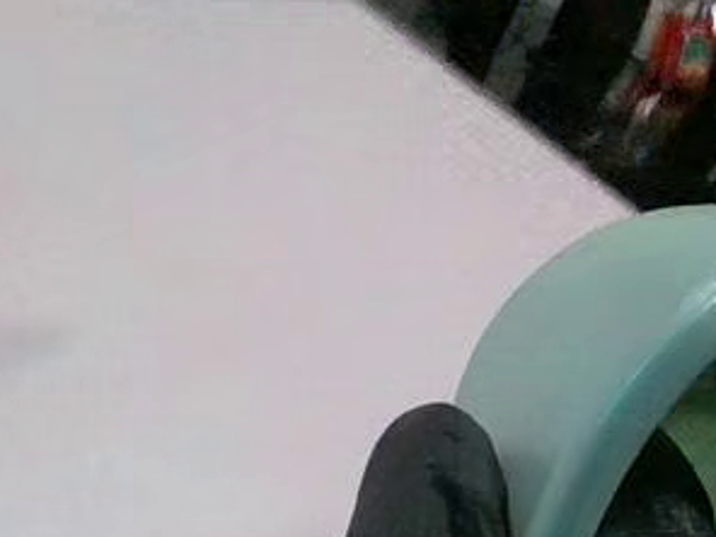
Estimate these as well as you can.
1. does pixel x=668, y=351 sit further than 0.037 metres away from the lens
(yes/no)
Yes.
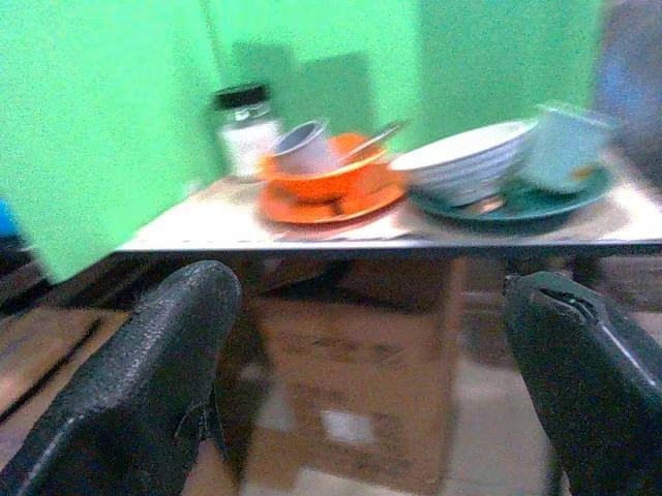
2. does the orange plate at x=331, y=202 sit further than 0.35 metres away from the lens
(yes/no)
Yes.
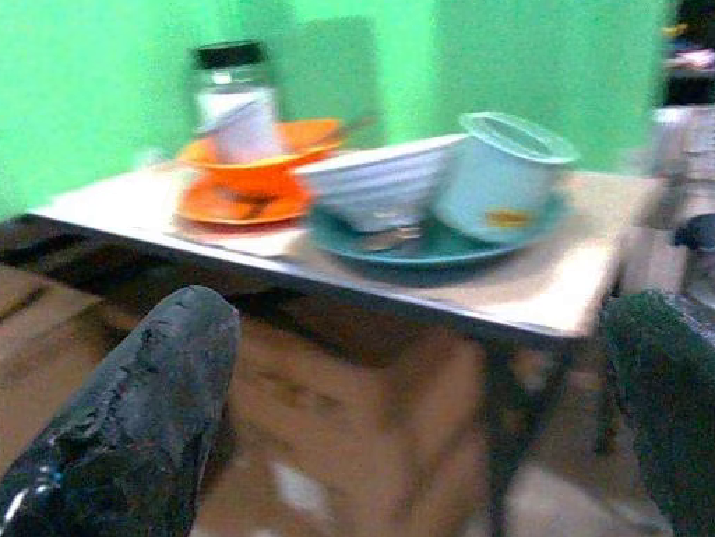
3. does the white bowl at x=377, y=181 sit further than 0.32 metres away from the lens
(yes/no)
Yes.
